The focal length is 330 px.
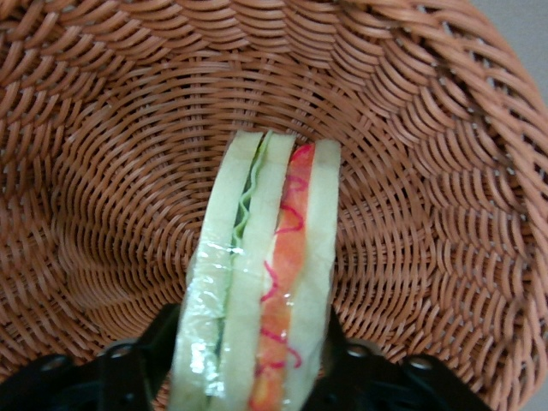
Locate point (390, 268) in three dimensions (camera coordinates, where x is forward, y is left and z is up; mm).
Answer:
(183, -63, -32)

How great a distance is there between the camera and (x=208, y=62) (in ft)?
0.50

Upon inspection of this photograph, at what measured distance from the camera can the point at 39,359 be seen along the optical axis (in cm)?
10.7

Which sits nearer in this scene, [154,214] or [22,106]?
[22,106]

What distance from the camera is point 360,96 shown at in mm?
148

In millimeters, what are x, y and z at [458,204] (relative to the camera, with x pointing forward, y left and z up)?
(150, -83, 3)

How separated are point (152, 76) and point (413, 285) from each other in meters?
0.17

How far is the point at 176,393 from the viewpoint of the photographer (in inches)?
4.33

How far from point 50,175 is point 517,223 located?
8.84 inches

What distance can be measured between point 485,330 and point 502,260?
3.6 centimetres

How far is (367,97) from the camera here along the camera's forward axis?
0.482 feet

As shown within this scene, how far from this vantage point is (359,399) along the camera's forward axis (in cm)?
8.4

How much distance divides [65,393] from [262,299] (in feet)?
0.21

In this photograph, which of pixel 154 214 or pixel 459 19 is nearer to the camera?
pixel 459 19

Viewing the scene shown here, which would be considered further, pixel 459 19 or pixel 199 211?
pixel 199 211

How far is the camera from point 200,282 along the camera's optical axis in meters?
0.12

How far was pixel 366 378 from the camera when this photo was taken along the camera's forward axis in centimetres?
9.8

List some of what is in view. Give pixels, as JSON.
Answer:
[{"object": "clear-wrapped triangular white-bread sandwich", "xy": [258, 292]}]
